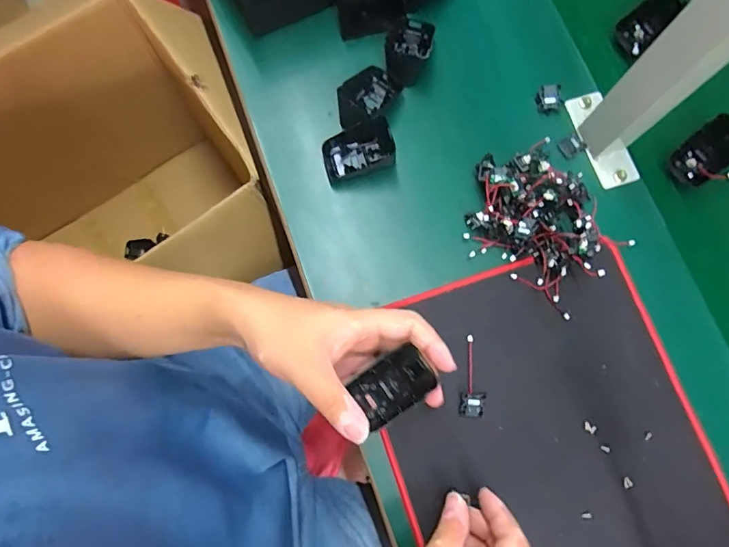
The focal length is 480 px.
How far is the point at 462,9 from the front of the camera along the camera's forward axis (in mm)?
497

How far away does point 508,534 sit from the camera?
0.333 metres

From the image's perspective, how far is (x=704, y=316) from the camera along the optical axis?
1.407 ft

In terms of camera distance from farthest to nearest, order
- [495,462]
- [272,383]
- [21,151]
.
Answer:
1. [21,151]
2. [272,383]
3. [495,462]

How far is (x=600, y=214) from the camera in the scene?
17.80 inches

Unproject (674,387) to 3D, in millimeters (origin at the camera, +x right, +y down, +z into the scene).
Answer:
(274, 100, 420)

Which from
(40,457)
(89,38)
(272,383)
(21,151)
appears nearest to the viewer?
(40,457)

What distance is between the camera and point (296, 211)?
478 millimetres

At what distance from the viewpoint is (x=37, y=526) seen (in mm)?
221

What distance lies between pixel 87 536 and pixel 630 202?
1.630 feet

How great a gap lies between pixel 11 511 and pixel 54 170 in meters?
0.754

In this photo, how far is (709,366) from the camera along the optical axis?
418 millimetres

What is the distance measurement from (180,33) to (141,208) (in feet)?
1.309

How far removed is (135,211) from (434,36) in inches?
29.14

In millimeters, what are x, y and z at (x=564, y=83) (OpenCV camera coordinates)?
(202, -192, 481)

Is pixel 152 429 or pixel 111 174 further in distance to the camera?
pixel 111 174

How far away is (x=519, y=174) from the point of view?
1.445 ft

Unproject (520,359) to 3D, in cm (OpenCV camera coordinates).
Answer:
(14.2, 7.9, 43.2)

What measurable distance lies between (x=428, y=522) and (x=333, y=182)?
31.3cm

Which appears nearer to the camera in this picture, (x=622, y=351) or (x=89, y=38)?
(x=622, y=351)

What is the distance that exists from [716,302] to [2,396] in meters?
0.619

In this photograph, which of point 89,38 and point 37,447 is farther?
point 89,38

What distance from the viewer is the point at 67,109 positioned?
2.412 feet
